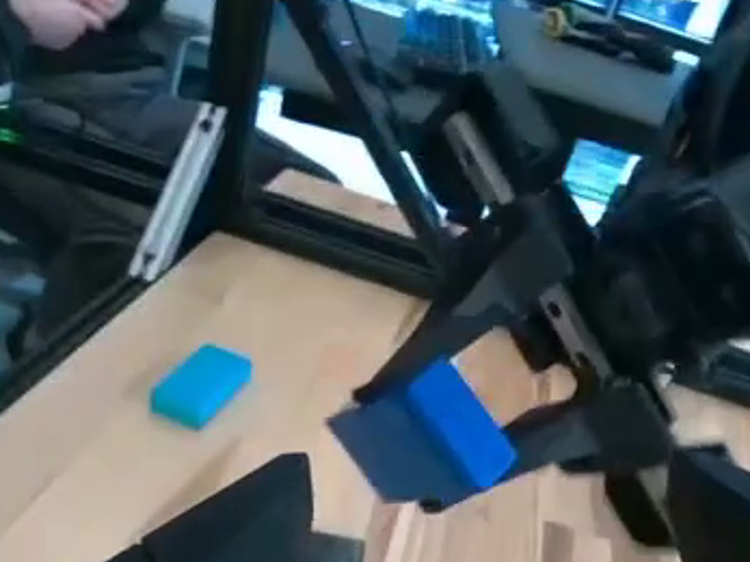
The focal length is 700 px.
what depth is the blue block at (x=204, y=381) at Looks like 433 mm.
Should you shift left or right to be lined up with the blue block at (x=204, y=381)? Left, I think.
